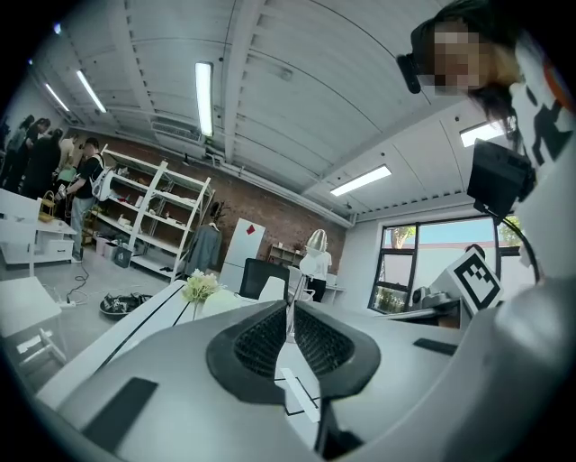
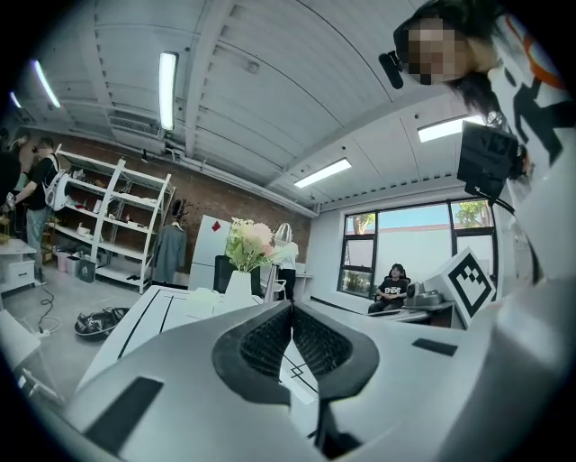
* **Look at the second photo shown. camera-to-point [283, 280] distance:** 8.3 feet
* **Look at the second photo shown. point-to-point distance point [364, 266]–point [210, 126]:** 13.9 feet
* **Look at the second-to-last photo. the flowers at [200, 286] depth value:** 1.5 feet
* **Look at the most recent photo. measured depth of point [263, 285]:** 7.7 feet
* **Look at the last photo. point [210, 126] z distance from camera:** 5.6 feet
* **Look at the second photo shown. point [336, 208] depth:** 12.0 feet
